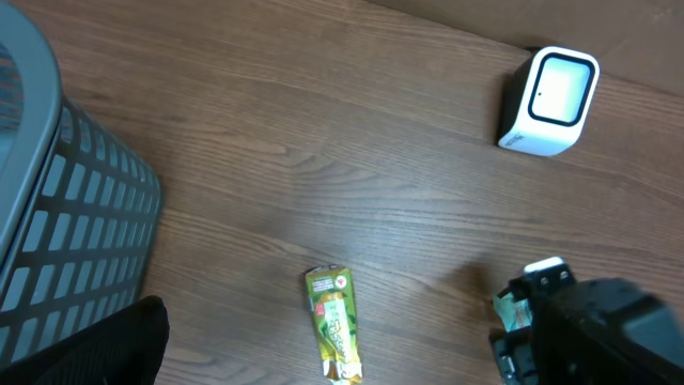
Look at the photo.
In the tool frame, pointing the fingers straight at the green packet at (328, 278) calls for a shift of 0.019 meters to the left and 0.202 meters down.
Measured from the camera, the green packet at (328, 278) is 0.417 meters away.
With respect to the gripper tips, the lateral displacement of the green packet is 0.019 meters to the left.
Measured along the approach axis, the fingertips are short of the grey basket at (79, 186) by 0.154 meters.
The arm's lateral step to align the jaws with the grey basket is 0.191 meters to the left.
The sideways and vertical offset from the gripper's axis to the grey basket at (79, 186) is 0.191 meters to the left and 0.033 meters down.
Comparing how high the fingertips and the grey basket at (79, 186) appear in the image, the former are lower.
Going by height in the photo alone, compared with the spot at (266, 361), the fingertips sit higher.
